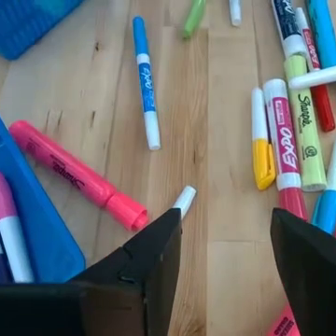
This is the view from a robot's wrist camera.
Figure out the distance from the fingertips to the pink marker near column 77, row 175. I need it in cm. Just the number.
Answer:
13.6
